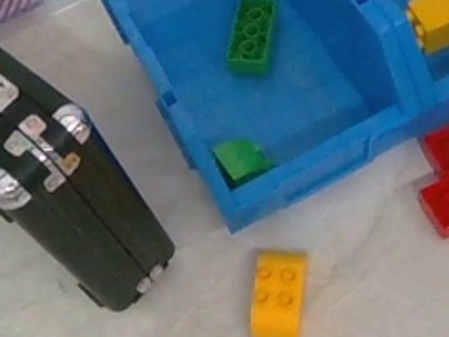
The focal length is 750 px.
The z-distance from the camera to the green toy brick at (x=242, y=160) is 54.4 centimetres.
